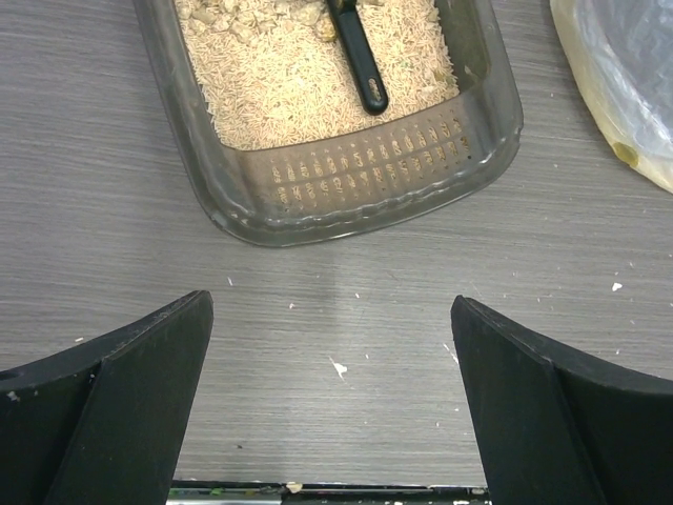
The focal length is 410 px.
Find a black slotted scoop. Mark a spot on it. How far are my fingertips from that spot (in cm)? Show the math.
Where the fingertips would meet: at (330, 301), depth ≈ 14.9 cm
Black slotted scoop: at (344, 16), depth ≈ 33.5 cm
Ahead = object depth - fingertip depth = 33.5 - 14.9 = 18.6 cm
Right of the fingertips ≈ 0.9 cm
Down from the fingertips ≈ -21.3 cm
Distance = sqrt(ahead^2 + right^2 + down^2) = sqrt(18.6^2 + 0.9^2 + (-21.3)^2) = 28.3 cm
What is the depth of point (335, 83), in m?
0.36
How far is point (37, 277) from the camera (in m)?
0.33
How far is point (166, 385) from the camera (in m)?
0.11
